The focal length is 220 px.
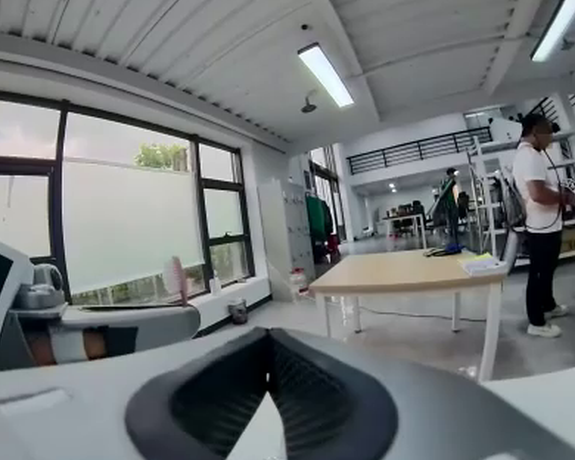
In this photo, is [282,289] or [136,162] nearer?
[136,162]

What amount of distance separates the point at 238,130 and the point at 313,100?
1.205 m

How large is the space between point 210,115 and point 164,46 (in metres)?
1.134

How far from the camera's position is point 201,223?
9.169 feet

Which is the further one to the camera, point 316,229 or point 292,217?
point 316,229

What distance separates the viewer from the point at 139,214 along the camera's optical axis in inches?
82.47

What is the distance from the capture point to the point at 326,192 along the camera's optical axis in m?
5.061

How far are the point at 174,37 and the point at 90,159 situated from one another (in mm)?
1411

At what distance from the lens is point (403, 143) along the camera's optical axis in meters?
4.247

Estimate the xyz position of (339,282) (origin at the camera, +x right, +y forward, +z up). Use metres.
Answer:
(0.301, 1.248, -0.300)

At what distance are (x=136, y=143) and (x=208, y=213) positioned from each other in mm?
1311

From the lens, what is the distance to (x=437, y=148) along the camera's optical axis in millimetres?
3914

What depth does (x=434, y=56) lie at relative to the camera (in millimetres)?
1992

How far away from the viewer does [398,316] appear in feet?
7.145

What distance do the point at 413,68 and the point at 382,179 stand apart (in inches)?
99.32

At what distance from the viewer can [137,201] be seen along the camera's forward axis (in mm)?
2083

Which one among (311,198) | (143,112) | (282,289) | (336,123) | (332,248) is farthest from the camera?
(332,248)

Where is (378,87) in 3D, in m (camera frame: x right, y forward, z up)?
(1.315, 2.699, 1.991)

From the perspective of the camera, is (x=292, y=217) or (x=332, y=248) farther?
(x=332, y=248)

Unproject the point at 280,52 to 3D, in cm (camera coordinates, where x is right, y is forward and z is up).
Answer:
(-4.0, 187.2, 180.4)

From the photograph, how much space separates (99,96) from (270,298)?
342.3 cm

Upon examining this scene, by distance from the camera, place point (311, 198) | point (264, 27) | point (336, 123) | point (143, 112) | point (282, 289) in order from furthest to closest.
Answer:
point (311, 198) > point (336, 123) > point (282, 289) > point (143, 112) > point (264, 27)

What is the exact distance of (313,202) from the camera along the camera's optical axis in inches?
175.41
